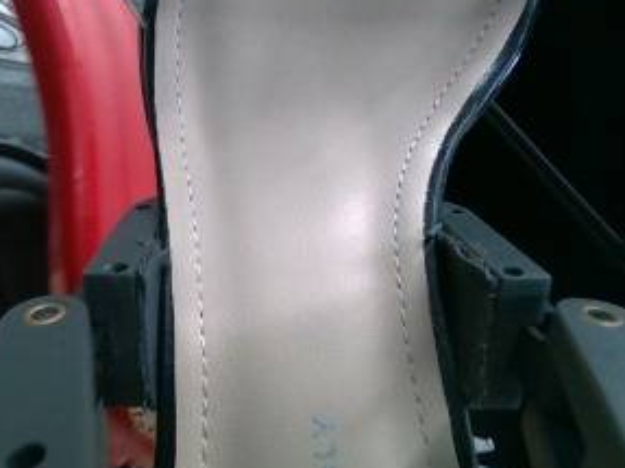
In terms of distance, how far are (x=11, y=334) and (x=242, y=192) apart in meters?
0.045

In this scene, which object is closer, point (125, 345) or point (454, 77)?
point (125, 345)

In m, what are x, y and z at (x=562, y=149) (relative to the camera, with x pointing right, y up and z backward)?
(0.546, 0.186, -1.096)

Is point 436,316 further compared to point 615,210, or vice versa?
point 615,210

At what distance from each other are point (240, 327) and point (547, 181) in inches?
45.79

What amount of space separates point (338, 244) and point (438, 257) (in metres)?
0.019

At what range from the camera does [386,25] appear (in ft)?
0.314

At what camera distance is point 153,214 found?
0.093 meters

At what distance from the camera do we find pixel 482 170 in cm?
118.3

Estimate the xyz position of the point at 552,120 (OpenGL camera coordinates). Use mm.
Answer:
(524, 250, -1099)

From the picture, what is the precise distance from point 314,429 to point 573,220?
1.164 metres

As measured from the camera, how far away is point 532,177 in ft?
3.699

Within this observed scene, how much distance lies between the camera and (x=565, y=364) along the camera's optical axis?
69 mm

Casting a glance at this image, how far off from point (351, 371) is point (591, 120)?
45.80 inches

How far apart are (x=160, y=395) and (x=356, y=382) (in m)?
0.034

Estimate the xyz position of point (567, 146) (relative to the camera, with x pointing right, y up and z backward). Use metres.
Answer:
(0.552, 0.190, -1.090)

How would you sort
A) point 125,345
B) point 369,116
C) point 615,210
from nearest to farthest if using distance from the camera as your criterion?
point 125,345
point 369,116
point 615,210

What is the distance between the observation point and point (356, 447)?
0.081 metres

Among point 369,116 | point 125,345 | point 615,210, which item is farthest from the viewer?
point 615,210

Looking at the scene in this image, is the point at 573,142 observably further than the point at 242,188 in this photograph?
Yes

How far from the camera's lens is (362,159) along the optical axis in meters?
0.094

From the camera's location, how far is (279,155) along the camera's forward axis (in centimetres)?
9.2

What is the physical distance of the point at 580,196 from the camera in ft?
3.558
